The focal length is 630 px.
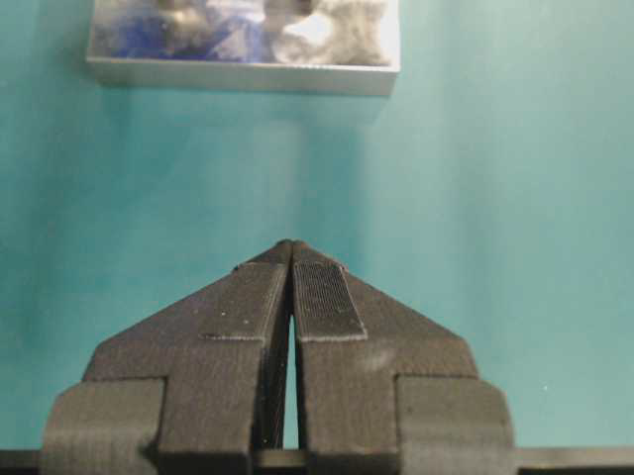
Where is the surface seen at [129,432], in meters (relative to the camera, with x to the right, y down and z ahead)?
(-0.021, 0.023, 0.073)

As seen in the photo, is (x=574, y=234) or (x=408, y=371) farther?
(x=574, y=234)

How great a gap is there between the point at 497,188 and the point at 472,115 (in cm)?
4.0

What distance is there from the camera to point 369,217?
11.70 inches

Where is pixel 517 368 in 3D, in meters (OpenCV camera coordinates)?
(0.094, 0.060, 0.279)

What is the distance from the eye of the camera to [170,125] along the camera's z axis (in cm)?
30.9

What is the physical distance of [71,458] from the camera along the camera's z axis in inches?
2.84

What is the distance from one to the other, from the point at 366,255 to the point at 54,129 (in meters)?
0.163

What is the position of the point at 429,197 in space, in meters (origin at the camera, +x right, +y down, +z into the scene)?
(0.059, -0.017, 0.300)

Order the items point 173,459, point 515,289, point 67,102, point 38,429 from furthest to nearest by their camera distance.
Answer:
1. point 67,102
2. point 515,289
3. point 38,429
4. point 173,459

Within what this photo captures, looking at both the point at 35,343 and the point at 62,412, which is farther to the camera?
the point at 35,343

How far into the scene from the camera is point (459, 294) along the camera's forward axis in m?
0.288

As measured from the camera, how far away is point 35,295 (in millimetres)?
284

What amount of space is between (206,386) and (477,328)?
225 millimetres

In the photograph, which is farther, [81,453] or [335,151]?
[335,151]

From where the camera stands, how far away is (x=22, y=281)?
0.939 feet

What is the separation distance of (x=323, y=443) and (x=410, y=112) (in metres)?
0.259

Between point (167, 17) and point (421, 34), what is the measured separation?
0.128 m

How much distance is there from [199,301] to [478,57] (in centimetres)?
26.1

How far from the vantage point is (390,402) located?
0.252 feet

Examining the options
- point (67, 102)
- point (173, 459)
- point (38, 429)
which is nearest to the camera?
point (173, 459)

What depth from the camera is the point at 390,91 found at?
0.311 meters

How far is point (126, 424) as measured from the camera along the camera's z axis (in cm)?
7.4
